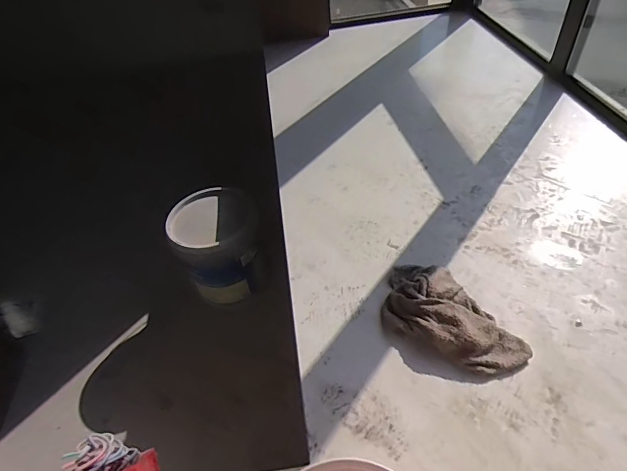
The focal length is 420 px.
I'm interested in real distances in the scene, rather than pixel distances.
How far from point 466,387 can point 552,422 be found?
0.128 meters

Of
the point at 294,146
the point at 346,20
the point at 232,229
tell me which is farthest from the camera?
the point at 346,20

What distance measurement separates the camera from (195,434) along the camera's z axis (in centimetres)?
136.7

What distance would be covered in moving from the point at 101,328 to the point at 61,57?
4.336 ft

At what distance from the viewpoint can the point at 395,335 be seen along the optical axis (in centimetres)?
77.0

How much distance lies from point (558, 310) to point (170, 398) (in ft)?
3.836

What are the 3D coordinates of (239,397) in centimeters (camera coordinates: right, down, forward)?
(-25.4, 55.5, 143.7)

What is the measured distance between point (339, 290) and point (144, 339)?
3.153ft

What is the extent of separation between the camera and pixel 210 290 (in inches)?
58.03

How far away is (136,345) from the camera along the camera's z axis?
148.0 cm

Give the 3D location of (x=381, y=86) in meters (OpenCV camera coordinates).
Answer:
(0.232, -0.513, 1.429)

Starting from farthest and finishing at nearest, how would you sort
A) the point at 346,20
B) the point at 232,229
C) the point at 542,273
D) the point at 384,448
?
the point at 346,20 → the point at 232,229 → the point at 542,273 → the point at 384,448

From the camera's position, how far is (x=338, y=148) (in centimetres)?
119.9

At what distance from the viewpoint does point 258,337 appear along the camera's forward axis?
1.492m

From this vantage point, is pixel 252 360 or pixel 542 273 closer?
pixel 542 273

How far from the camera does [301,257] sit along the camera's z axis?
91.7 centimetres

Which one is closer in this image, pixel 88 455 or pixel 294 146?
pixel 88 455

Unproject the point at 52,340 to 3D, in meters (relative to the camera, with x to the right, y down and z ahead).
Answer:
(-0.935, 0.375, 1.476)

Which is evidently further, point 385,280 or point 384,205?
point 384,205

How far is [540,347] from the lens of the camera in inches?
29.04

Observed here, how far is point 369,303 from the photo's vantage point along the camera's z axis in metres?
0.827

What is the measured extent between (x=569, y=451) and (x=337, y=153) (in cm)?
84.1
